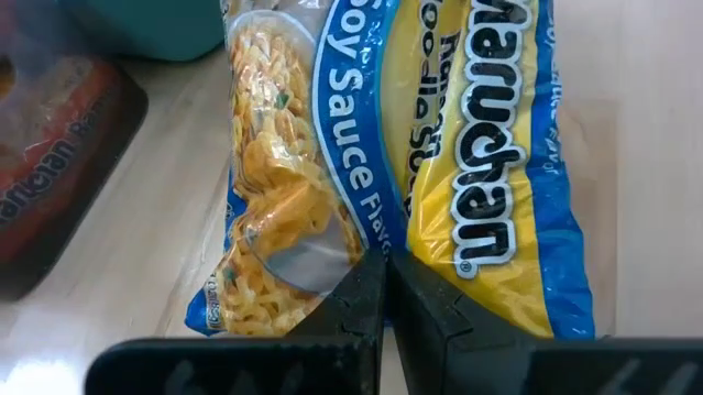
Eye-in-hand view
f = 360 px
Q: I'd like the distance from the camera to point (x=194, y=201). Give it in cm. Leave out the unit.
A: 14.1
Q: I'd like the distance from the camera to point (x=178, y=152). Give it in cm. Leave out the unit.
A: 15.4
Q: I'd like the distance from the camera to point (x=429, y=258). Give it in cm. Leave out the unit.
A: 8.6
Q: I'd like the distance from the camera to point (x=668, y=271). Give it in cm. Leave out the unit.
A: 8.7
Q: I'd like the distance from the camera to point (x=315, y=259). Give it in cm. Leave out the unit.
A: 9.6
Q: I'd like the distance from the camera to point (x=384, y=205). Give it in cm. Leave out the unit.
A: 9.6
